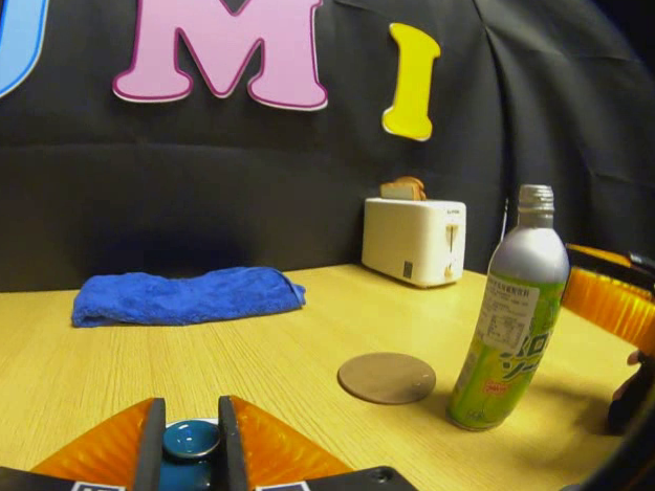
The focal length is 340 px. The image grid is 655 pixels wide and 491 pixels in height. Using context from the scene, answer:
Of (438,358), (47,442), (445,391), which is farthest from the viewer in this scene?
(438,358)

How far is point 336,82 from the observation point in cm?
64.4

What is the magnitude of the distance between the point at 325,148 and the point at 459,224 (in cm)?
31.7

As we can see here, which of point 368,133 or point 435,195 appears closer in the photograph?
point 368,133

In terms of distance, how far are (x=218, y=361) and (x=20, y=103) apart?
1.754 feet

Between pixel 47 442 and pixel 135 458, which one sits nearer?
pixel 135 458

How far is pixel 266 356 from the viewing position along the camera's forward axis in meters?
0.338

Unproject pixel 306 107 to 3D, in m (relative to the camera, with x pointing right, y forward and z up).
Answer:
(-0.022, 0.616, 0.302)

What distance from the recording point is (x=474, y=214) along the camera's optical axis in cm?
95.9

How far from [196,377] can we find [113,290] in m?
0.261

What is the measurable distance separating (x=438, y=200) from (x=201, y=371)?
0.774 m

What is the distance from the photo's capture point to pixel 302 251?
714 millimetres

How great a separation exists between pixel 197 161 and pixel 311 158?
0.229 meters

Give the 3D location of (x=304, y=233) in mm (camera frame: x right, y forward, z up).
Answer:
(-47, 702, 27)

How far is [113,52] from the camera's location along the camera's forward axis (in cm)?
39.0

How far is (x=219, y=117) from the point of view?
0.531 m

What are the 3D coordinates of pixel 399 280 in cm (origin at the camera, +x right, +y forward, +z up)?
(15.6, 70.2, -7.9)

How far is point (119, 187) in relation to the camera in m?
0.473

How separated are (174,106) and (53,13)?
313mm

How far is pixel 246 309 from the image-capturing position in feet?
1.470

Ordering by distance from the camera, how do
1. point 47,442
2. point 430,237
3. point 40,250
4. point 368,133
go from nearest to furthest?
point 47,442, point 40,250, point 430,237, point 368,133

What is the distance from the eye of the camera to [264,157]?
601mm
